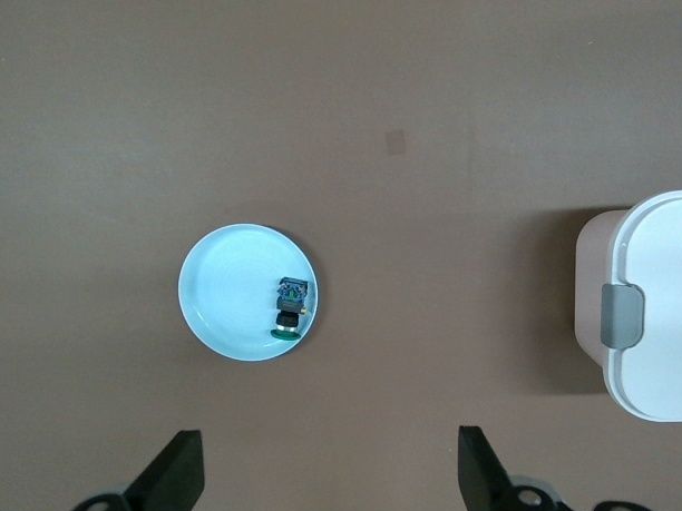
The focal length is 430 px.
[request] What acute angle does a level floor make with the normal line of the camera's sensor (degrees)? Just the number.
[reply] 82
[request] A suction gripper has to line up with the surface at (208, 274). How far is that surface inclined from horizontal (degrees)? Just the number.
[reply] 3
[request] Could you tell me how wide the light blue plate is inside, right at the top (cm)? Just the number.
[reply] 17.2
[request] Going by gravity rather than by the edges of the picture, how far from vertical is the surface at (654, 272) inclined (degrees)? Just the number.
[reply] 88
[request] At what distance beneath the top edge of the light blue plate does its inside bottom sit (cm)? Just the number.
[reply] 1.5
